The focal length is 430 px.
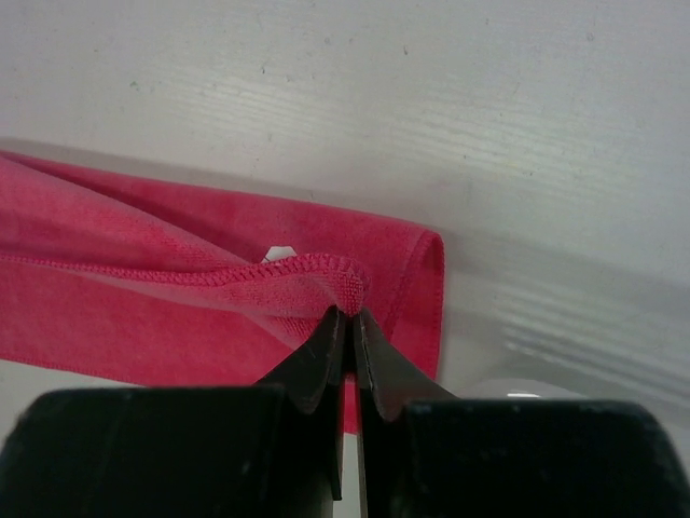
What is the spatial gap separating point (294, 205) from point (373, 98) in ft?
0.246

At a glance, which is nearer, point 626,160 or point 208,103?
point 626,160

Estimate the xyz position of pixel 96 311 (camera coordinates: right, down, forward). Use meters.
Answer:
(-0.181, 0.032, 0.295)

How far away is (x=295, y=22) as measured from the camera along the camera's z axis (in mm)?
233

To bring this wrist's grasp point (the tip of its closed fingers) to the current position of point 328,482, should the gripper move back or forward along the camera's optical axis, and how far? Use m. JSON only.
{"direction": "back", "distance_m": 0.089}

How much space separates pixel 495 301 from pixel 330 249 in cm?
9.8

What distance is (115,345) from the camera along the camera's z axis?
0.300 meters

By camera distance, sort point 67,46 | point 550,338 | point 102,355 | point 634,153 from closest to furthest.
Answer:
point 634,153, point 550,338, point 67,46, point 102,355

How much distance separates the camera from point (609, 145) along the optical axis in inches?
8.37

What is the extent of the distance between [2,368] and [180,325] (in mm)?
173

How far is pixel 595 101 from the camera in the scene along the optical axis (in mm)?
210

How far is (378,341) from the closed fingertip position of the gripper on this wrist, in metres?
0.041

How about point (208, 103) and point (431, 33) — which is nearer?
point (431, 33)

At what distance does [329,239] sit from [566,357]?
151mm

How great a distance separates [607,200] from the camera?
0.218 meters

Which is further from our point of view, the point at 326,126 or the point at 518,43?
the point at 326,126

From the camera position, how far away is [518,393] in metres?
0.249

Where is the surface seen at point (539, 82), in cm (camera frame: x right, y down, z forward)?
(9.4, -9.3, 21.4)

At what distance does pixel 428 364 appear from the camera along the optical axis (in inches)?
9.85

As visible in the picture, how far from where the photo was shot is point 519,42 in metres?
0.212

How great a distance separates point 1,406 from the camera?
1.116 ft

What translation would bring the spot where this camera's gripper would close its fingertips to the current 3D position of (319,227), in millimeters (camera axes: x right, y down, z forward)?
(-18, -40, 98)

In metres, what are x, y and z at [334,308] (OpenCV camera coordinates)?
(-0.006, 0.014, 0.145)

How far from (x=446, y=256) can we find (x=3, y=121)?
0.309 metres

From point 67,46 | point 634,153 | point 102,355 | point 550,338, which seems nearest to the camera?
point 634,153

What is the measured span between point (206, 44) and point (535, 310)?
9.58 inches

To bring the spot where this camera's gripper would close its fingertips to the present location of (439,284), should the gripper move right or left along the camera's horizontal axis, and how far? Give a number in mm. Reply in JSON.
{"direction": "right", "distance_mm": 50}
